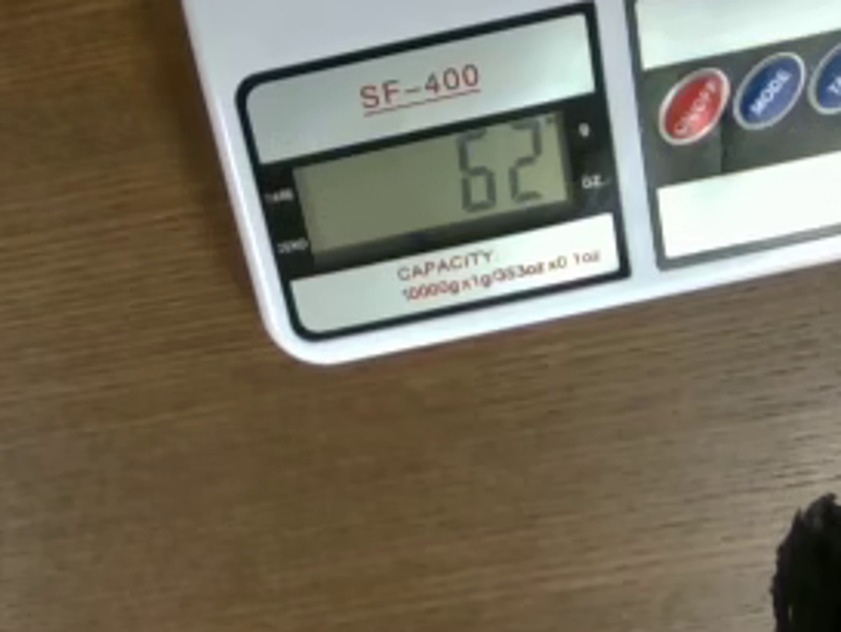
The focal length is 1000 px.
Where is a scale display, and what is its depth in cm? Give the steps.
Location: (466, 177)
Opposite edges: (303, 209), (566, 156)
Apparent size = √((566 - 303)² + (209 - 156)²) = 268 px
Actual size ≈ 5.2 cm
Distance = focal length × actual size / apparent size = 1000 × 5.2 / 268 = 19.4 cm
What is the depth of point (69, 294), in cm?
21.9
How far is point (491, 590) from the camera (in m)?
0.230
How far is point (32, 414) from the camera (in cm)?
22.5
